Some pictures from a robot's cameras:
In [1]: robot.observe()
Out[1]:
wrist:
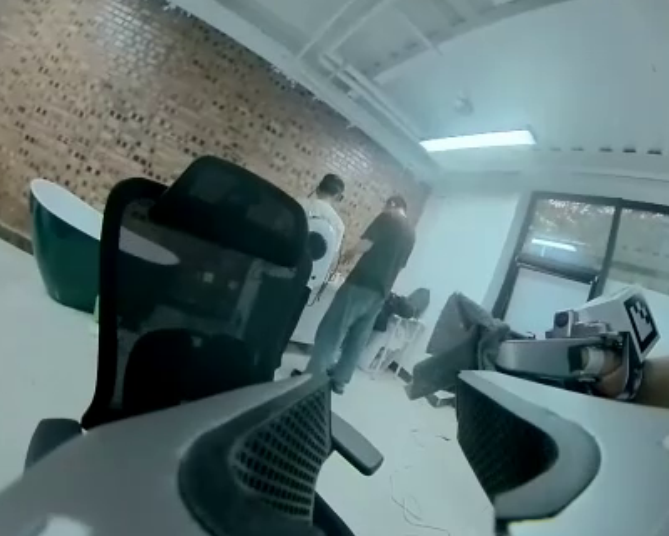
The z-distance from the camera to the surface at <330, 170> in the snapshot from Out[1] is 2.62 metres.
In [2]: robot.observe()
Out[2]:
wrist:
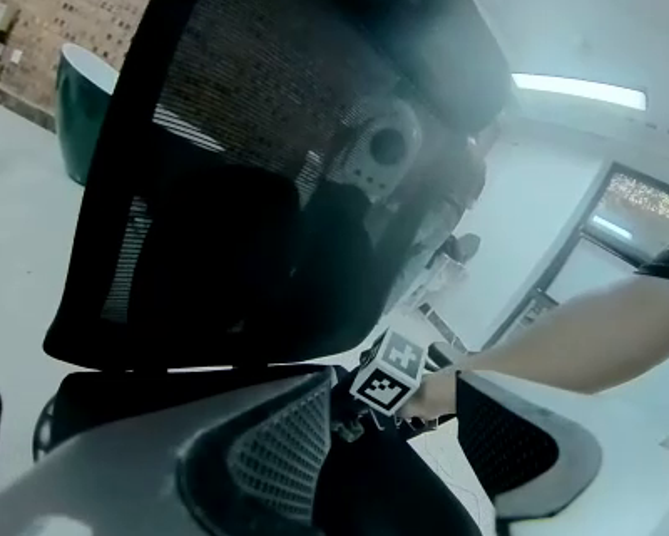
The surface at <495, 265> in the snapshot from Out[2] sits 2.22 metres from the camera.
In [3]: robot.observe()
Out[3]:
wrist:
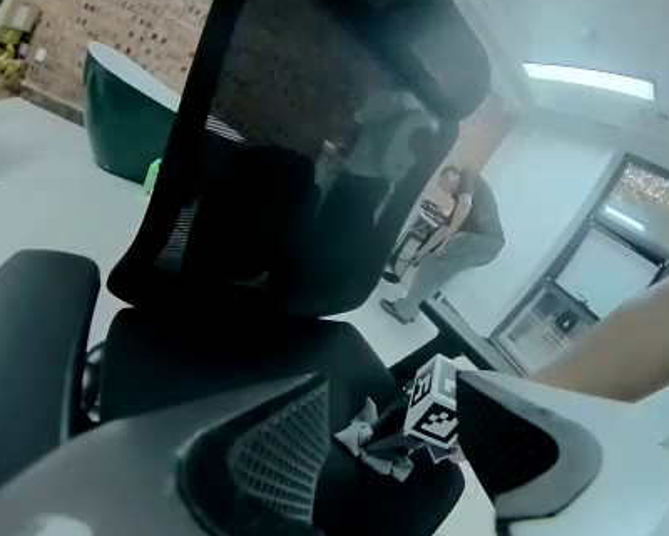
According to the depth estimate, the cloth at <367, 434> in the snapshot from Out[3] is 0.36 metres from the camera.
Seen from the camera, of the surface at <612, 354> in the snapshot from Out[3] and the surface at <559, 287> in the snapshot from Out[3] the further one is the surface at <559, 287> in the snapshot from Out[3].
